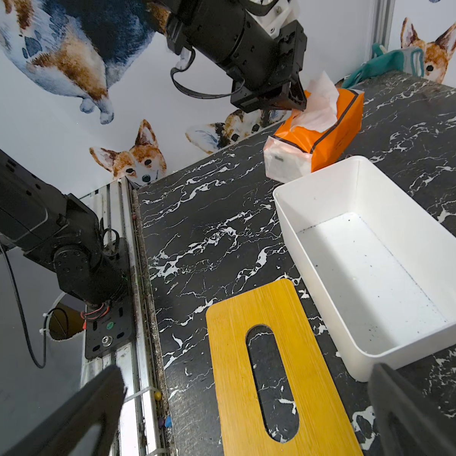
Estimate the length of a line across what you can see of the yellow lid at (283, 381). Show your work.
Real span ≈ 12.5 cm
Opposite edges: (218, 406), (326, 365)
Span in pixels = sqrt((326 - 218)^2 + (406 - 365)^2) = 116 px
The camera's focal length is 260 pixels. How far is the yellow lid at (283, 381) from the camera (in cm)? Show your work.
Depth = focal length * real span / span in pixels = 260 * 12.5 / 116 = 28.0 cm
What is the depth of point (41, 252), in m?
0.30
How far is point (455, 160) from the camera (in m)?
0.42
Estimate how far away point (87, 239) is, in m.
0.32
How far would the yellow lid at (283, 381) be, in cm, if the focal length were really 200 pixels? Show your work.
Depth = focal length * real span / span in pixels = 200 * 12.5 / 116 = 21.6 cm
